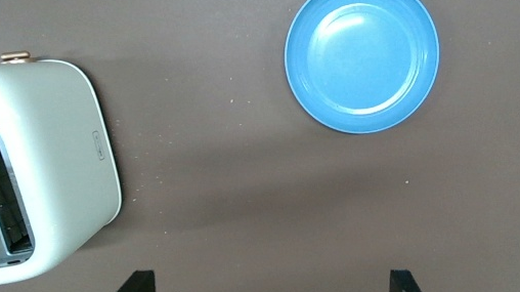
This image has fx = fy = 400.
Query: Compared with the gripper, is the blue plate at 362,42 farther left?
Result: nope
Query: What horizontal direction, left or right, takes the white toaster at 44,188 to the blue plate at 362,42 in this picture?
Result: right
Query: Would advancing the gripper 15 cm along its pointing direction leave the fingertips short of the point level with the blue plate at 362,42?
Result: yep
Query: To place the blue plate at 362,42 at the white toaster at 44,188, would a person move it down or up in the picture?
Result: down
